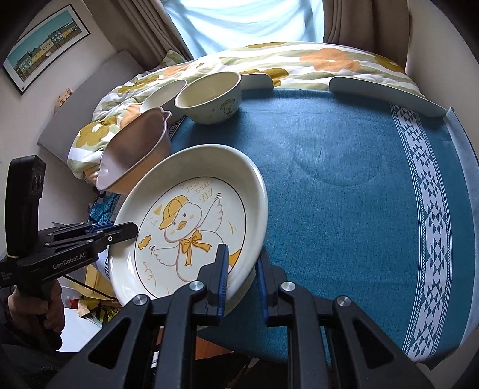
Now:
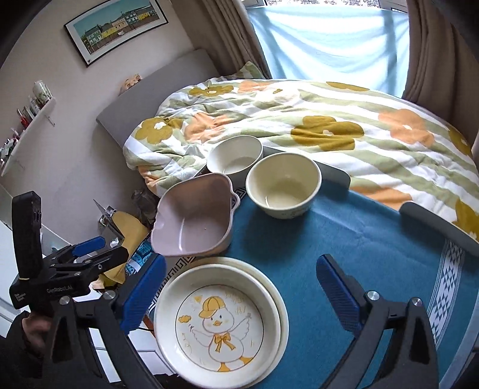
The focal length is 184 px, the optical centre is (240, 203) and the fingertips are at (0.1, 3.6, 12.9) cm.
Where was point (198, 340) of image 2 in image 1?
[162, 261]
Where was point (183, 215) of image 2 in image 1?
[129, 162]
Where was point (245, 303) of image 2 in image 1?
[210, 185]
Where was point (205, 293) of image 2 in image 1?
[164, 200]
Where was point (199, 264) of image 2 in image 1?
[151, 168]
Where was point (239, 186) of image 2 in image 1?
[173, 123]
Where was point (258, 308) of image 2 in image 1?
[229, 182]
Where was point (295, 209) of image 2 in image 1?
[221, 101]
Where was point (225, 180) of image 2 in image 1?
[157, 111]
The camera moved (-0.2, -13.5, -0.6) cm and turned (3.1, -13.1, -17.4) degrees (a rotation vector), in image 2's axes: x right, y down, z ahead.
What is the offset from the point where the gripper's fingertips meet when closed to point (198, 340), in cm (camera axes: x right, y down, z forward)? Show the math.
In image 1: (162, 261)
Lens distortion: too large to triangulate
Depth by eye ≈ 19.9 cm
Right of the camera ≈ -5.8 cm
Down from the camera ≈ 18.9 cm
Offset = (right, down, depth) - fingertips = (-5.8, 18.9, 19.9) - (0.1, 3.6, 12.9) = (-5.9, 15.3, 7.0) cm
Would the fingertips close on that exact spot? no
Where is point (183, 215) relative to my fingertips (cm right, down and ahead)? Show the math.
In image 1: (129, 162)
Lens distortion: too large to triangulate
Depth by eye ≈ 35.6 cm
Right of the camera ≈ -11.3 cm
Down from the camera ≈ 2.4 cm
Offset = (right, down, depth) - fingertips = (-11.3, 2.4, 35.6) - (0.1, 3.6, 12.9) = (-11.4, -1.2, 22.7) cm
Would the fingertips close on that exact spot? no
